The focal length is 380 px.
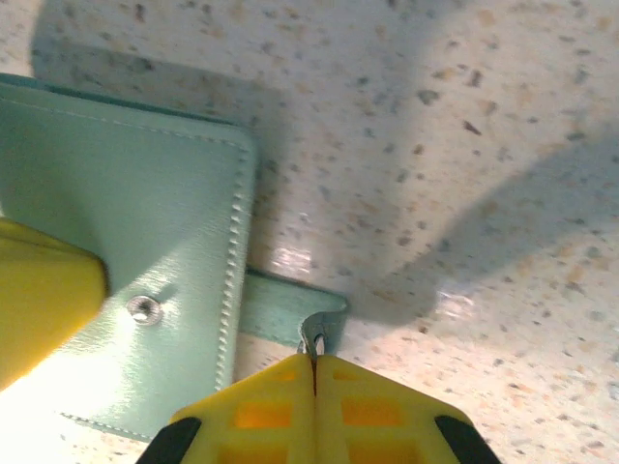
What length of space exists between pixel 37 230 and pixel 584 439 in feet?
0.54

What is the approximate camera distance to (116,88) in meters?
0.10

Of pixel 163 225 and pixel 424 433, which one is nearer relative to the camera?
pixel 424 433

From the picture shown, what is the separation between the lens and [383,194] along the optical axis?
94 mm

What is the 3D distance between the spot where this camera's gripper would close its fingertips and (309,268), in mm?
29

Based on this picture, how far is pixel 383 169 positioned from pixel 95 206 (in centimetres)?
7.4

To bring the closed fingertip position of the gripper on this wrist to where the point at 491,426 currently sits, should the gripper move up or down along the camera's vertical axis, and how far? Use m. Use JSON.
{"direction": "down", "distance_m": 0.022}

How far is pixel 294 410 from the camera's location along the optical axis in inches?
2.60

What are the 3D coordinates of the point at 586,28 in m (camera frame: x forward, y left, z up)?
(0.072, -0.053, 0.040)

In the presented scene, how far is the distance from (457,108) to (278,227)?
0.174ft

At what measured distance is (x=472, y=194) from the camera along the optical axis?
0.09m

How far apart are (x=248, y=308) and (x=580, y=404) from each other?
0.317 feet

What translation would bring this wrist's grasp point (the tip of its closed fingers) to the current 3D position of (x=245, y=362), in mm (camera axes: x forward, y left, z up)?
(32, 23, -7)

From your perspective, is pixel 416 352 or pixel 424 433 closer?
pixel 424 433

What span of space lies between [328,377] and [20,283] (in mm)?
68

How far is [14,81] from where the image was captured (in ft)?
0.34

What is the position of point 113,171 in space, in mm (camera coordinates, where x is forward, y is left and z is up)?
(93, 49, 16)

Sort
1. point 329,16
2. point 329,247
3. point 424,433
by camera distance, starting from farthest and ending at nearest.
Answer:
point 329,247, point 329,16, point 424,433

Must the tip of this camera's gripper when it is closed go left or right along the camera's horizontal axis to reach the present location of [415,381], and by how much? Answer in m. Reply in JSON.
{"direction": "right", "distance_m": 0.030}

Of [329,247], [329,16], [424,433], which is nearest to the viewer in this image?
[424,433]

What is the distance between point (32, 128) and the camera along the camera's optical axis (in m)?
0.09

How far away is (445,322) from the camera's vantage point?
0.10 metres

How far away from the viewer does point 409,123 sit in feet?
0.28

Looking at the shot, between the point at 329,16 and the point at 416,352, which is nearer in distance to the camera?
the point at 329,16

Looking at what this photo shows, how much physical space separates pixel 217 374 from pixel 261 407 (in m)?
0.05

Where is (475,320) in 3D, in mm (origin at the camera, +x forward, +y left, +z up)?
(100, -44, -23)

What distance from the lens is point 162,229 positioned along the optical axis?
97 mm
